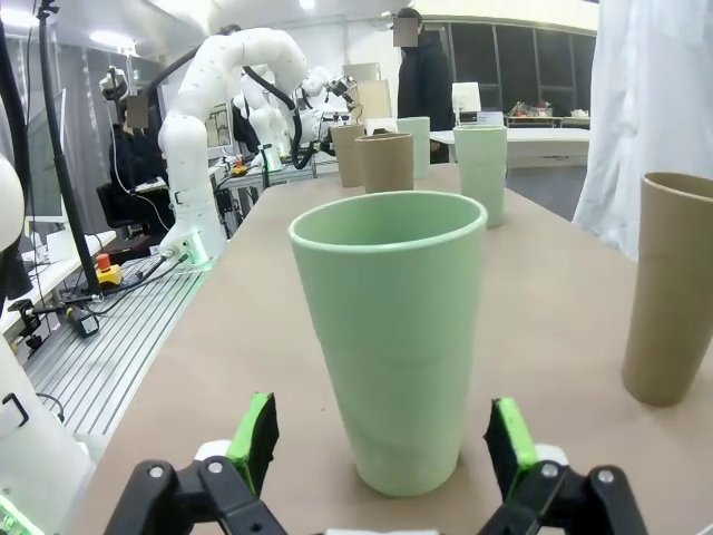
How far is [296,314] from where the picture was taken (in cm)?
44.7

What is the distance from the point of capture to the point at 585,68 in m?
4.478

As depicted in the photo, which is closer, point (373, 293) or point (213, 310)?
point (373, 293)

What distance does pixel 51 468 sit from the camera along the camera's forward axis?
32.7cm

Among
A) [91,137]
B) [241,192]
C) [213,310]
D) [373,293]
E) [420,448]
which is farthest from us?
[91,137]

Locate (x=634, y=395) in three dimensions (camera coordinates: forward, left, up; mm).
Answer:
(219, -193, -78)

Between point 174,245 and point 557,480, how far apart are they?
107.5 centimetres

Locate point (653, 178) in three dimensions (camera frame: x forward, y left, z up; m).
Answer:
(0.209, -0.201, 0.066)

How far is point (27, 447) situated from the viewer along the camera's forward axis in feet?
1.009

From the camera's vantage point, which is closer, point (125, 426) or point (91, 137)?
point (125, 426)

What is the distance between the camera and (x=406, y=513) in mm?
194

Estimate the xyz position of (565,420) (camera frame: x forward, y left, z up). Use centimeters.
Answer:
(21.7, -13.4, -8.8)

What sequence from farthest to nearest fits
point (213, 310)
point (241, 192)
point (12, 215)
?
point (241, 192), point (213, 310), point (12, 215)

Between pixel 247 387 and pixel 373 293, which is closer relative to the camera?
pixel 373 293

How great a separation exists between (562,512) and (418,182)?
2.810ft

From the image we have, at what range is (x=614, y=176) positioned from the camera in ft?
2.264

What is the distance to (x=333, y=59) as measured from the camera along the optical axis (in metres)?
4.711

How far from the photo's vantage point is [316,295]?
154 mm

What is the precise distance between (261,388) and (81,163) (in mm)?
4720

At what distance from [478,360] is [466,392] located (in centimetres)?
12.6

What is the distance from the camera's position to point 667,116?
49.3cm

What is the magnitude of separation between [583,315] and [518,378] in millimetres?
99

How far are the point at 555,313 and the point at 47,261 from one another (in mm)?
1325
